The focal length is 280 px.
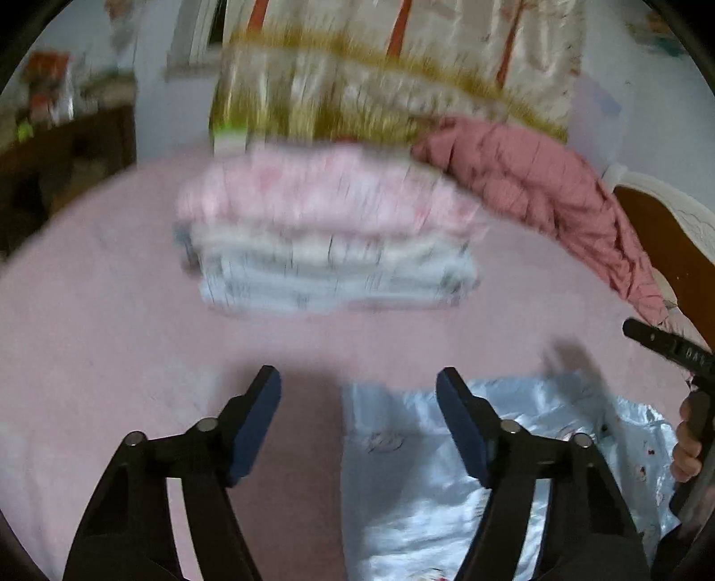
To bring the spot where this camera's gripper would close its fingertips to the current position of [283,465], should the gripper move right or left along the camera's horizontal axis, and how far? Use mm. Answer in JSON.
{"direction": "left", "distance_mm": 45}

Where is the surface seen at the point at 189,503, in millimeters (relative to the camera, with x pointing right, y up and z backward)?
(-39, -48, -41)

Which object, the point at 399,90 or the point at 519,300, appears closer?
the point at 519,300

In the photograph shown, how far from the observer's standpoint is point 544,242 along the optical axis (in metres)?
0.627

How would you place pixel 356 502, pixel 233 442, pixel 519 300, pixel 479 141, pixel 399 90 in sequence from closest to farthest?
pixel 233 442, pixel 356 502, pixel 519 300, pixel 479 141, pixel 399 90

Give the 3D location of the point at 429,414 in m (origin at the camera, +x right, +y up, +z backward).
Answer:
(0.056, -0.088, -0.189)

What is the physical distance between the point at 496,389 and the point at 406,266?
0.474 ft

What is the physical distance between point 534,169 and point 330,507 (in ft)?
2.981

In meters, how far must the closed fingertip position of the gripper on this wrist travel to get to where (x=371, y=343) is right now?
0.110

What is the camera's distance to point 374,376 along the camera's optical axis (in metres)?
0.212

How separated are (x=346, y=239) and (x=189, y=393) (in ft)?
0.570

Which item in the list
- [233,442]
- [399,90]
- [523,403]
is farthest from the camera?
[399,90]

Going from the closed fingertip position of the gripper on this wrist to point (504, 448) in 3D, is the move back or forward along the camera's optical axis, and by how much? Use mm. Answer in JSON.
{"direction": "back", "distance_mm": 67}

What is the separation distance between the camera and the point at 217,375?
0.179m

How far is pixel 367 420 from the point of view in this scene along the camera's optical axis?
16.4 centimetres

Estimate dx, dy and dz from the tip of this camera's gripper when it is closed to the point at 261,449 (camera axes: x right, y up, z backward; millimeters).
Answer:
(-60, -62, -18)

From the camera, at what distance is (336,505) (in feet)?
0.428

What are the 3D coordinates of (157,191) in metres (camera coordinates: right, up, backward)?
(-0.379, 0.205, -0.393)

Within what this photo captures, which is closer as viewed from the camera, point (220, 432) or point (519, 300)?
point (220, 432)

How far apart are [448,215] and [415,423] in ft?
0.638

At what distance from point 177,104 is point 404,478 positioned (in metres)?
1.331

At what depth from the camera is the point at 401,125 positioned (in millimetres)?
847

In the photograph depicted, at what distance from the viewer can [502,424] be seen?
2.81 inches

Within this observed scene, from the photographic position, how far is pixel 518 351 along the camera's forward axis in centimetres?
26.8

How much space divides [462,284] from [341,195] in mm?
159

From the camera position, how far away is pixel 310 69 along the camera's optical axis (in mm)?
635

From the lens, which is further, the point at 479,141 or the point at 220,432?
the point at 479,141
